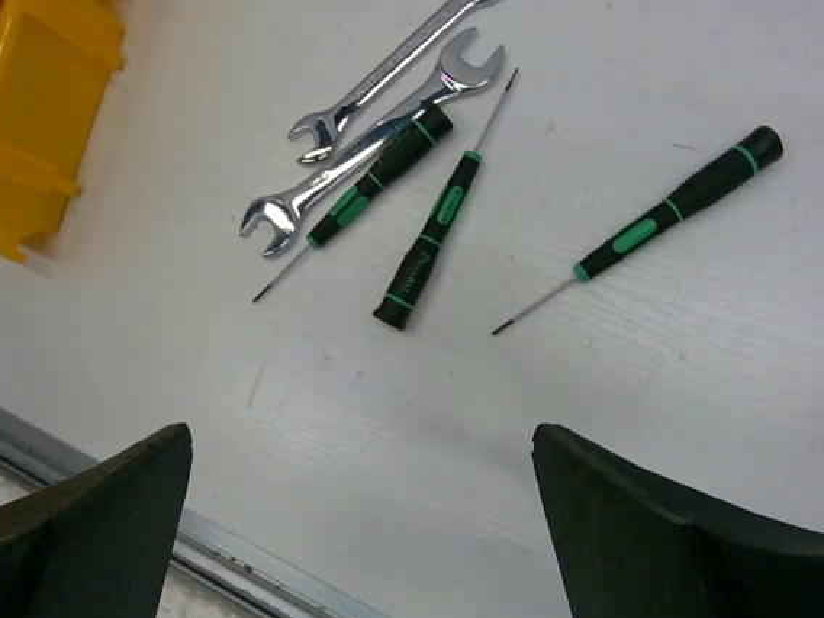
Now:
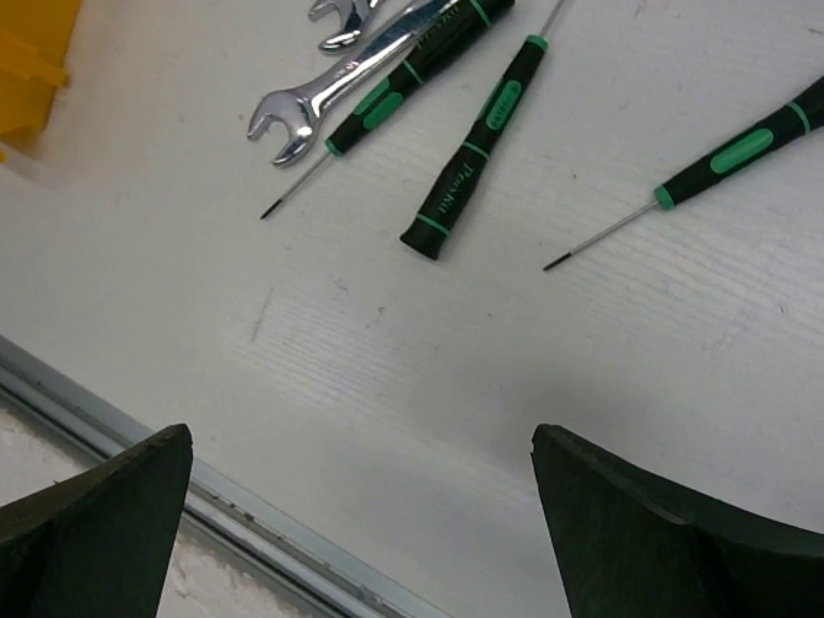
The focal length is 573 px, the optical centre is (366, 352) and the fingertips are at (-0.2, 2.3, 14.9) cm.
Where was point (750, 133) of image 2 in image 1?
[639, 222]
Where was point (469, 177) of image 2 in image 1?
[426, 262]
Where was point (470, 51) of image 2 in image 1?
[421, 163]
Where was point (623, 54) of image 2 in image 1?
[540, 163]
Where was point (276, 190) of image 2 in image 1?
[265, 278]
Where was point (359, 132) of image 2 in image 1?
[334, 228]
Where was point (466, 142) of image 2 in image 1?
[422, 235]
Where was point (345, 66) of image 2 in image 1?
[320, 175]
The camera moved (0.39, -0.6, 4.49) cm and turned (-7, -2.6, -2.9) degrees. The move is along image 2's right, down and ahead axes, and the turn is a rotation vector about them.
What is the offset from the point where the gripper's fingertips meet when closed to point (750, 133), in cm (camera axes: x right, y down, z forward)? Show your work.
Same point in image 1: (639, 222)
Lens distortion: small
Corrected for the turn = (639, 222) rotated by (7, 2.6, 2.9) degrees = (691, 158)
Parallax in x = 691 - 750 = -59 px
Pixels from centre = 691 - 366 = 325 px
Depth = (focal length × move right - pixels from centre × move ahead) / parallax = (573 × 0.39 - 325 × 4.49) / (-59) = (223.47 - 1459.25) / (-59) = -1235.78 / (-59) = 20.9 cm
Right of the camera ≈ 14.2 cm
Down from the camera ≈ -8.1 cm
Offset = (right, down, depth) - fingertips = (14.2, -8.1, 20.9) - (-0.2, 2.3, 14.9) = (14.4, -10.4, 6.0) cm
If I closed now, would that point be between the fingertips? no
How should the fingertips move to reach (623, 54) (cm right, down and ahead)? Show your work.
Same point in image 1: (540, 163)
Lens distortion: small, but there's too little parallax to triangulate reliably
Estimated depth ≈ 22.3 cm
Right of the camera ≈ 10.1 cm
Down from the camera ≈ -11.8 cm
Offset = (right, down, depth) - fingertips = (10.1, -11.8, 22.3) - (-0.2, 2.3, 14.9) = (10.3, -14.1, 7.4) cm
If I closed now, would that point be between the fingertips? no
